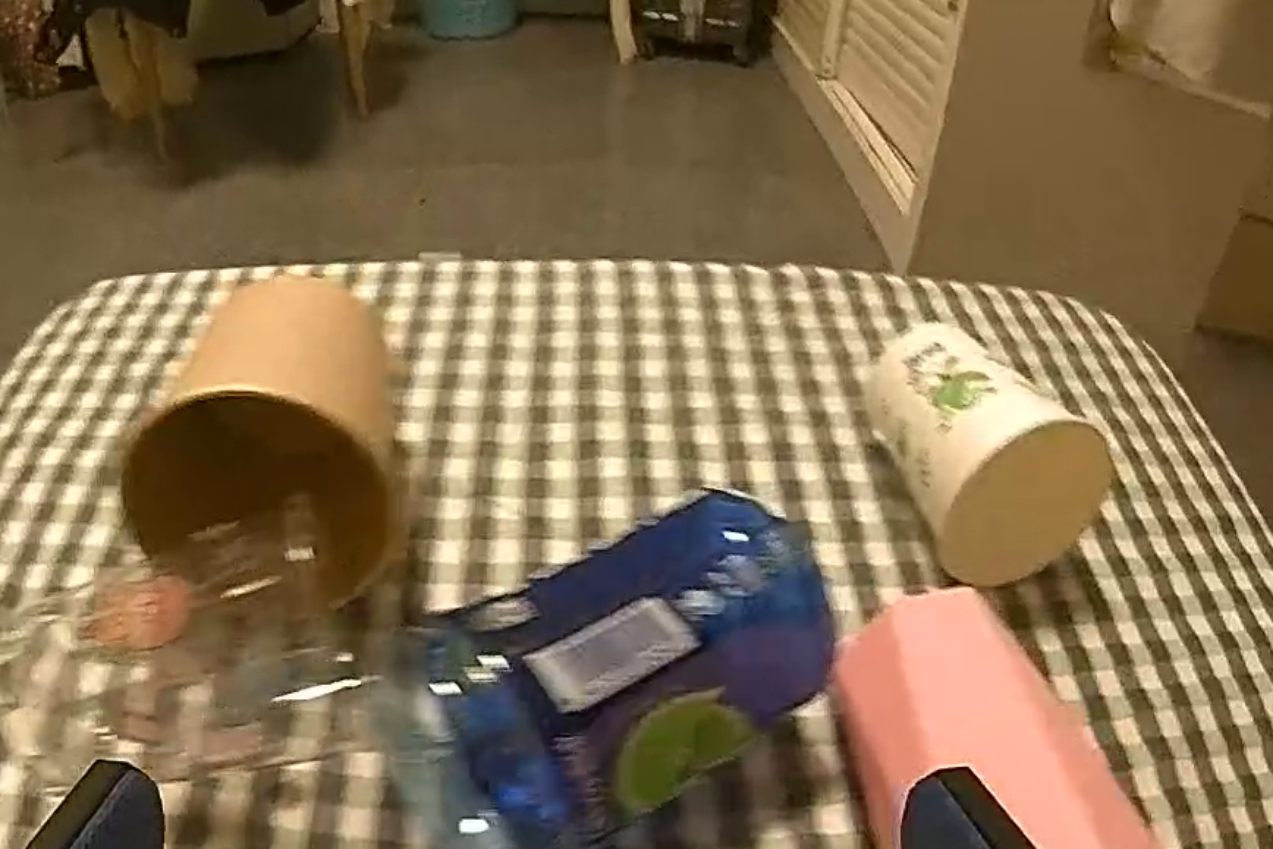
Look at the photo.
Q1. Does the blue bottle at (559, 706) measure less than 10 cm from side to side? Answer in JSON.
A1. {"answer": true}

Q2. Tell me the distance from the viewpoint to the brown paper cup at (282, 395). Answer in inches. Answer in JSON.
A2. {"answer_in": 9.2}

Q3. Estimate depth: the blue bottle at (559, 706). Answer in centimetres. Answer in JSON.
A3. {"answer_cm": 19.0}

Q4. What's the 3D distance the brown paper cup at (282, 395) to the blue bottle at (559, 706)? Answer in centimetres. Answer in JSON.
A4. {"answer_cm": 11.1}

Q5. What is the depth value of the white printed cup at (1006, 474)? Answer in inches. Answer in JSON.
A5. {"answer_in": 10.1}

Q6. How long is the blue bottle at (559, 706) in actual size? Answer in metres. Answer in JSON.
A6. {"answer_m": 0.117}

